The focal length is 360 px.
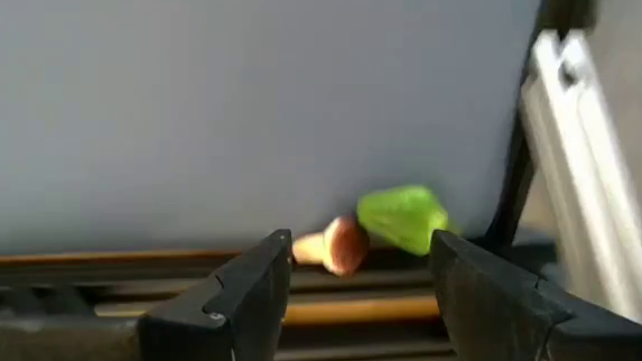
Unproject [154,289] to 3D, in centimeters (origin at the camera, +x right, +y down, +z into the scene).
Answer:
(-8.2, 5.4, 17.6)

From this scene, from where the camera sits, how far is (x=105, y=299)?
173 millimetres

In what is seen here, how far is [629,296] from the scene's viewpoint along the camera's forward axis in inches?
4.73

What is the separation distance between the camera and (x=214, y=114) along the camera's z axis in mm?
154

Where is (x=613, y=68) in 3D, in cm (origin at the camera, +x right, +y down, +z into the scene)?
(12.4, -4.7, 15.4)

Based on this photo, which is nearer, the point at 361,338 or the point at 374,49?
the point at 374,49

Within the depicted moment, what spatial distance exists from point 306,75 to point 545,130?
0.325 ft

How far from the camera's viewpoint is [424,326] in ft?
0.666

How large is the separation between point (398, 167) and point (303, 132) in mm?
49

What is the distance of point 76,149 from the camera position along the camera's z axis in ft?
0.513

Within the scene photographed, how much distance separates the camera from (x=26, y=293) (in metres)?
0.162

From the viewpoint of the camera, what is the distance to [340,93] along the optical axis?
153mm

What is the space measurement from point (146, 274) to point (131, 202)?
36mm

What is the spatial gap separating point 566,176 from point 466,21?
71 millimetres

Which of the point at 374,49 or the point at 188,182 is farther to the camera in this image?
the point at 188,182

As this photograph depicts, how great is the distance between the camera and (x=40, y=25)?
0.433ft

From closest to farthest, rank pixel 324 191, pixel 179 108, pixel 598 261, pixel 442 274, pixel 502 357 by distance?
pixel 502 357, pixel 442 274, pixel 598 261, pixel 179 108, pixel 324 191

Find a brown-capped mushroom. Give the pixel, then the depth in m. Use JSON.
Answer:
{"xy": [334, 246], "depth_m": 0.166}
